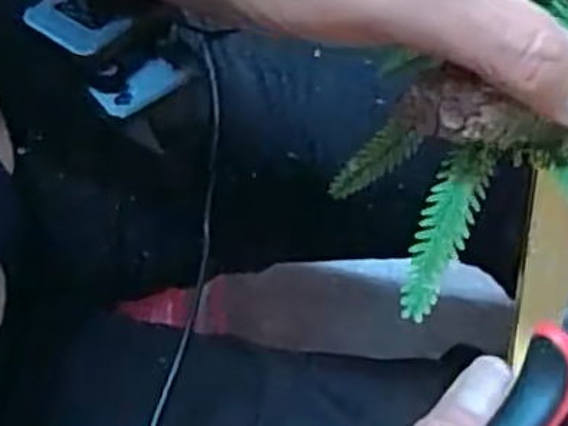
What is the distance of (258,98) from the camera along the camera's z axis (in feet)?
1.411

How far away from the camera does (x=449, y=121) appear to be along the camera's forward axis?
20.2 centimetres

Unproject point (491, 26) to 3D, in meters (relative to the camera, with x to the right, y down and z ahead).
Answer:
(0.045, -0.040, 0.176)

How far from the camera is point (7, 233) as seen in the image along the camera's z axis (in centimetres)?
41.5

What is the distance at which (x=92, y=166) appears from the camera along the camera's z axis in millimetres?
430

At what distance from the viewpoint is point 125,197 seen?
434 mm

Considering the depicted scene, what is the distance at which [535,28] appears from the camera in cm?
17.9

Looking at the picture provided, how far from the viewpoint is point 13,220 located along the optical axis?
41.7 centimetres

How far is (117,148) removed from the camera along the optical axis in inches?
16.95

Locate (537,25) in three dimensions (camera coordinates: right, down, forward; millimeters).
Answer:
(56, -42, 179)

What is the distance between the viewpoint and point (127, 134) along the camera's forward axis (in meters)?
0.428
